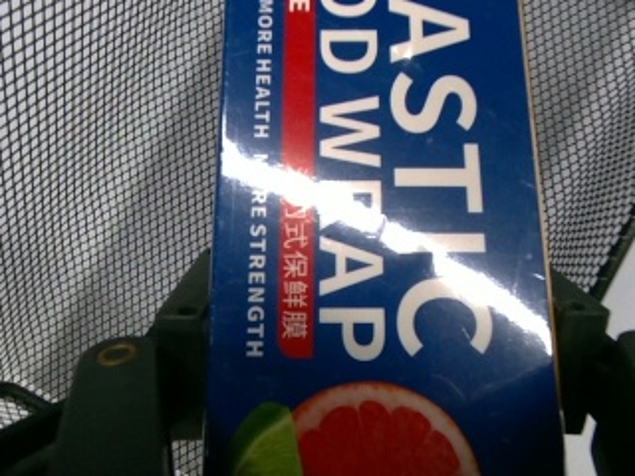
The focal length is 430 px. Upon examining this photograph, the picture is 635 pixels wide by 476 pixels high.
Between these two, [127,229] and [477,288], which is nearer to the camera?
[477,288]

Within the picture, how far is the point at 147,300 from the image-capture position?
0.634 feet

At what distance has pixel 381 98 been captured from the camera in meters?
0.07

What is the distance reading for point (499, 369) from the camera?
0.06m

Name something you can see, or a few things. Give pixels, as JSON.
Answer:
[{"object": "black mesh file holder", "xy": [54, 179]}]

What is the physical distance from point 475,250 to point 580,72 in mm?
158

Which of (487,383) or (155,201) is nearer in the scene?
(487,383)

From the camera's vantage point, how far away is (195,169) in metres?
0.19

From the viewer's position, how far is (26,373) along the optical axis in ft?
0.65

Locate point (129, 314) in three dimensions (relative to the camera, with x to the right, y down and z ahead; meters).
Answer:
(-0.084, 0.034, 0.194)

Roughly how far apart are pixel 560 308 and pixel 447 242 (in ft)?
0.09

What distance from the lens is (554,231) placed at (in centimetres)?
17.5

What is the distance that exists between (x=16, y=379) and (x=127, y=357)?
180 mm

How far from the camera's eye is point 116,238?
0.647ft

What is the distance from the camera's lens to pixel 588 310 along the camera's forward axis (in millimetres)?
71

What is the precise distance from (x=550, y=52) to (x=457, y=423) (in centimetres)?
17.5

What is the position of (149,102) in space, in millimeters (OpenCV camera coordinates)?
(-77, -62, 199)
